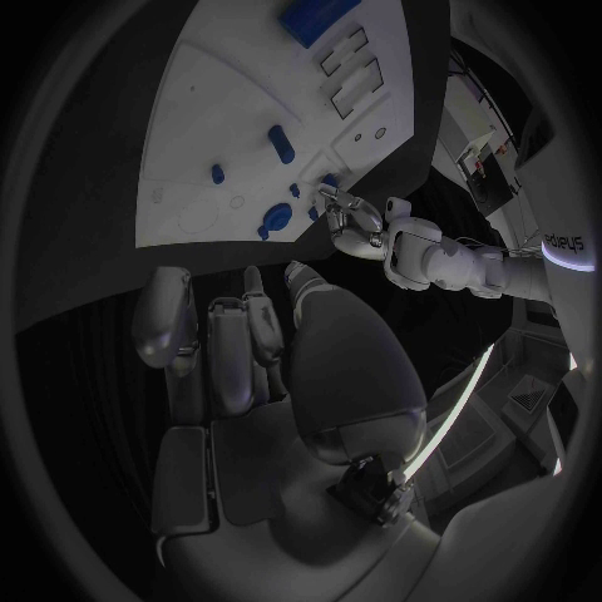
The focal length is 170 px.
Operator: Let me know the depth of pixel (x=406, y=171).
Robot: From where the picture was taken, pixel (x=406, y=171) is about 38.0 cm away.
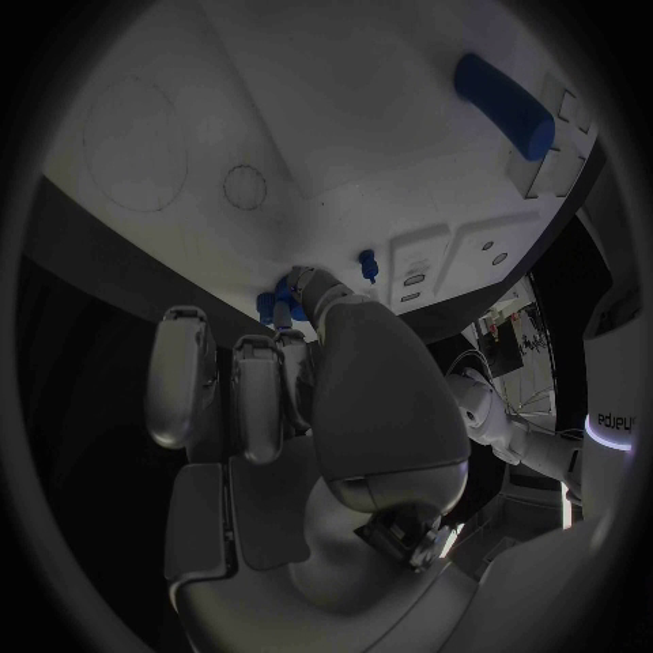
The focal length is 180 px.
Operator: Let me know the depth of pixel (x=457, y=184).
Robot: From where the picture was taken, pixel (x=457, y=184) is about 8.7 cm away.
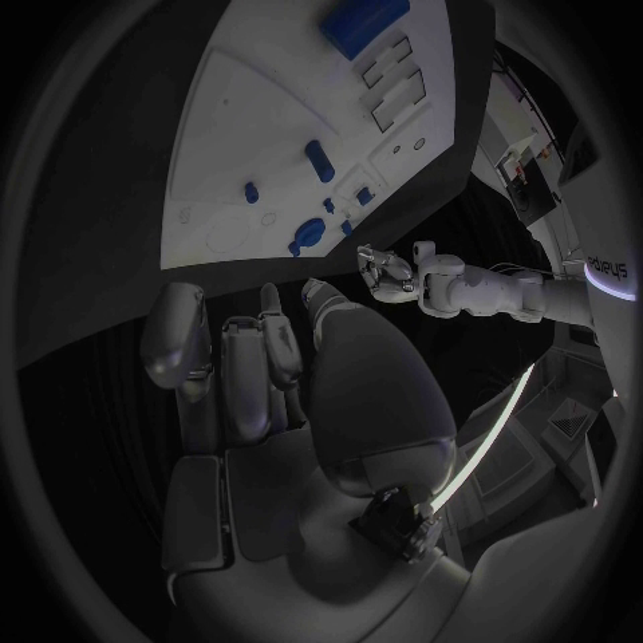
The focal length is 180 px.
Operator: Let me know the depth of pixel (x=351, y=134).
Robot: From where the picture was taken, pixel (x=351, y=134) is about 16.6 cm away.
